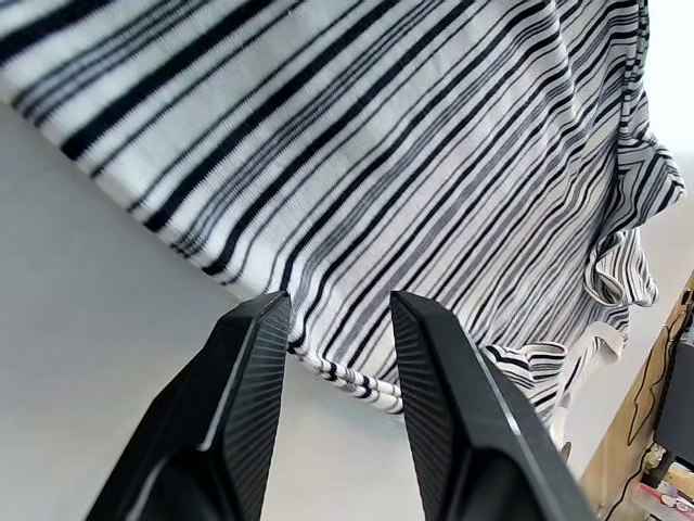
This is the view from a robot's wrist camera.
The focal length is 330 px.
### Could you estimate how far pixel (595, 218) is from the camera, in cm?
about 24.4 centimeters

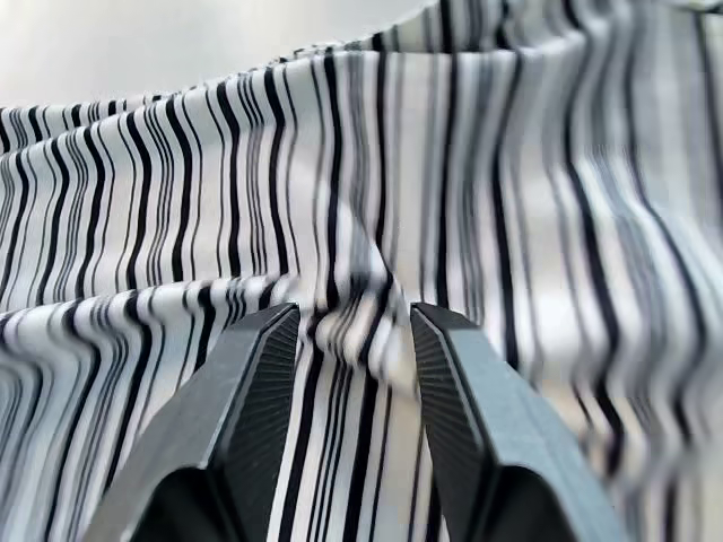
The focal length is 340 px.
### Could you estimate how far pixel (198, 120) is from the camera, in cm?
about 15.3 centimeters

